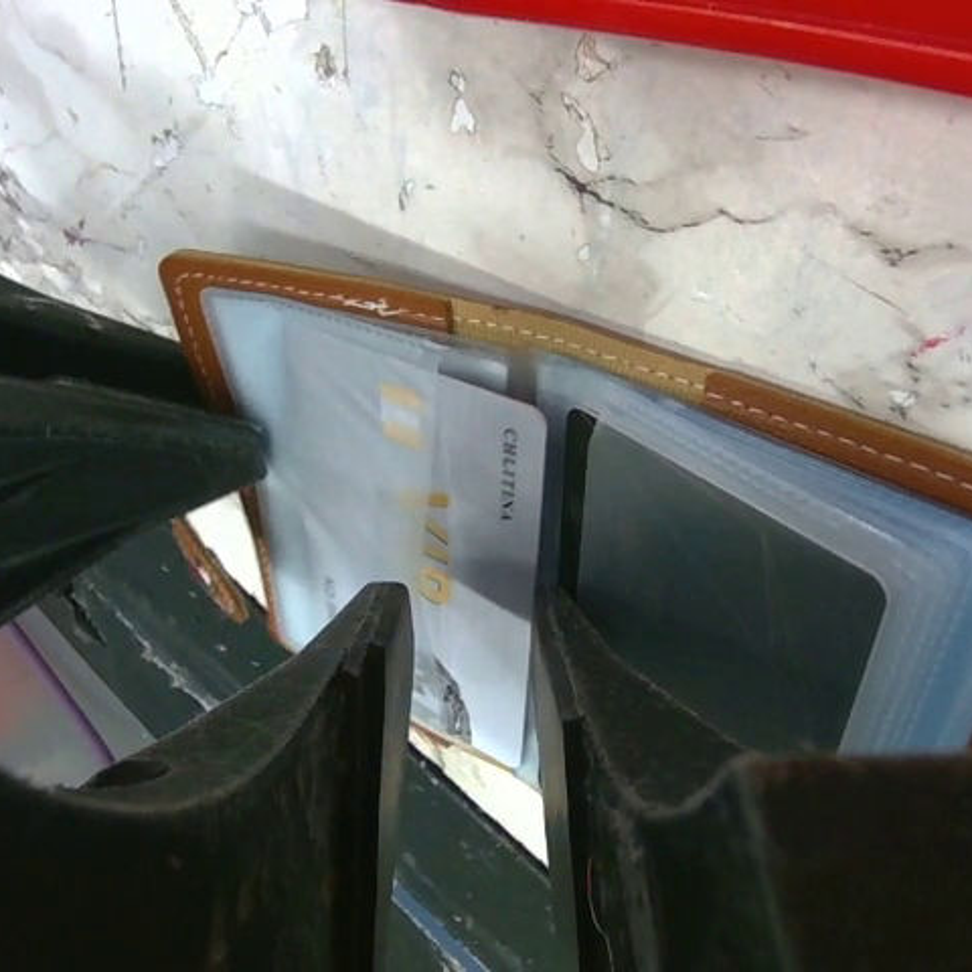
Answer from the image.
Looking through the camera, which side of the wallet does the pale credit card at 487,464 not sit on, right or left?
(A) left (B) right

B

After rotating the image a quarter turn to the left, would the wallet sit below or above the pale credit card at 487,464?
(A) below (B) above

B

